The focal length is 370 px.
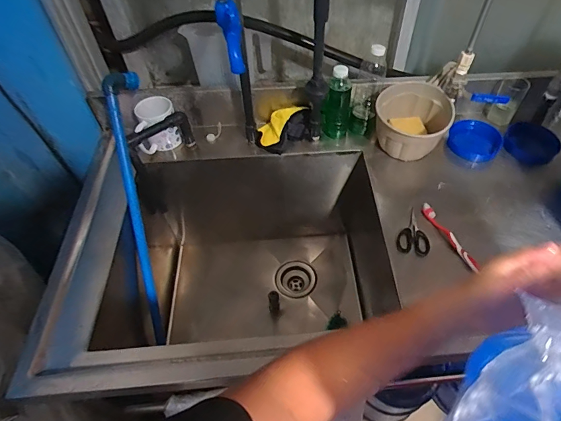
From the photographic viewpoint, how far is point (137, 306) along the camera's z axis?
2.741 feet

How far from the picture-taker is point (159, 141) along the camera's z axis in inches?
35.29

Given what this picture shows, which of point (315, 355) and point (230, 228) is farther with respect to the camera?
point (230, 228)

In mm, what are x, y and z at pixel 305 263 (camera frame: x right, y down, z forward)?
(76, 158, 1105)

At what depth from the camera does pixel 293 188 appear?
1.023 meters

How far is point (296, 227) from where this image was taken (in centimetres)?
117.4

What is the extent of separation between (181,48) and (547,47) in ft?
3.073

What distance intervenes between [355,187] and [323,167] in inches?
8.82

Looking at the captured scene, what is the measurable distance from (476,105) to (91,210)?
3.178 feet

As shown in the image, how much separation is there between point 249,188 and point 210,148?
0.163 metres

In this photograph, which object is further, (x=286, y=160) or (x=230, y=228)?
(x=230, y=228)

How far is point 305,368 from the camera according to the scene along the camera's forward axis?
376 millimetres

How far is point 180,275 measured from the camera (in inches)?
44.23

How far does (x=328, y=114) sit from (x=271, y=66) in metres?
0.226

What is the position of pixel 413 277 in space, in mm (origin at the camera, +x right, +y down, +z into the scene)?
(247, 125, 667)

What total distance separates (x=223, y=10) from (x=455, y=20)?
67.9 cm

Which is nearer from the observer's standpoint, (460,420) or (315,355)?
(460,420)

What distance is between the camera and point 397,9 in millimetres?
855

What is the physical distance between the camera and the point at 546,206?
29.48 inches

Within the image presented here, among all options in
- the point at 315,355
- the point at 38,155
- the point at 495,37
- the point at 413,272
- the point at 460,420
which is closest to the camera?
the point at 460,420

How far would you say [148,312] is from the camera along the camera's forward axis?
87.1cm

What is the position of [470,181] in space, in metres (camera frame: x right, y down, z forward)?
(0.445, -0.067, 0.828)

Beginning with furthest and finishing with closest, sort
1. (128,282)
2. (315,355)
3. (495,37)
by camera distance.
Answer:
1. (495,37)
2. (128,282)
3. (315,355)
